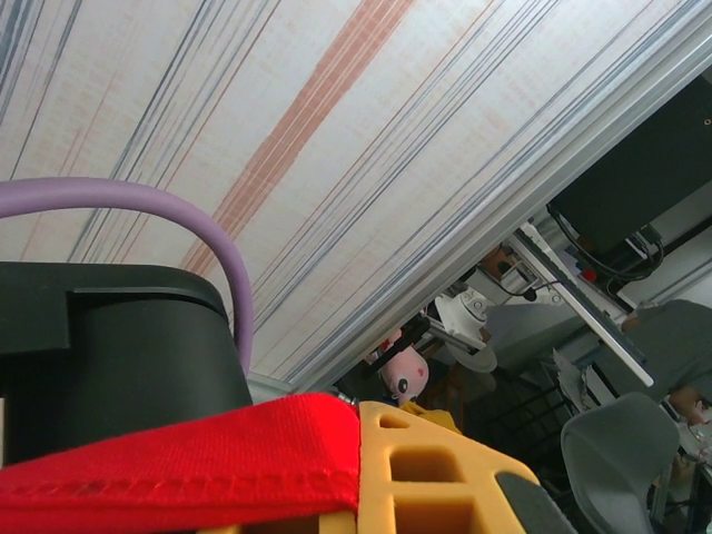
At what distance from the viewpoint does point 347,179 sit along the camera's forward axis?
470mm

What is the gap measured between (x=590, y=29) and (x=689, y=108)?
0.227 metres

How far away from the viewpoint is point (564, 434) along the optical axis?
133.9 centimetres

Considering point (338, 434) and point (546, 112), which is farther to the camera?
point (546, 112)

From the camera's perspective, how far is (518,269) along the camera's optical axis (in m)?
0.707

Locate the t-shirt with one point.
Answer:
(178, 456)

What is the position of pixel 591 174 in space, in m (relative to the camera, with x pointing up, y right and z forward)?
(0.124, 0.331, 0.594)

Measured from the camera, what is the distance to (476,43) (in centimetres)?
39.8

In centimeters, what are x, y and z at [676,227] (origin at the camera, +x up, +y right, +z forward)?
(22.1, 196.2, 258.5)

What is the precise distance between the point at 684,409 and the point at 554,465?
2.580 ft

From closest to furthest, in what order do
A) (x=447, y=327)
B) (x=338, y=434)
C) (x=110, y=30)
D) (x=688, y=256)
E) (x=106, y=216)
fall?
(x=338, y=434)
(x=110, y=30)
(x=106, y=216)
(x=447, y=327)
(x=688, y=256)

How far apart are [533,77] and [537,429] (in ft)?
9.070

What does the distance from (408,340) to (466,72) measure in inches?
18.14

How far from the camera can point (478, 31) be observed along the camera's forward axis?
0.391 meters

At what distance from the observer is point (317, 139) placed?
435 mm

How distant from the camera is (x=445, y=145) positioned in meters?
0.461

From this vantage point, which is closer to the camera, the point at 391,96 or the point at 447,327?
the point at 391,96

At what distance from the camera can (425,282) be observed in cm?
55.6
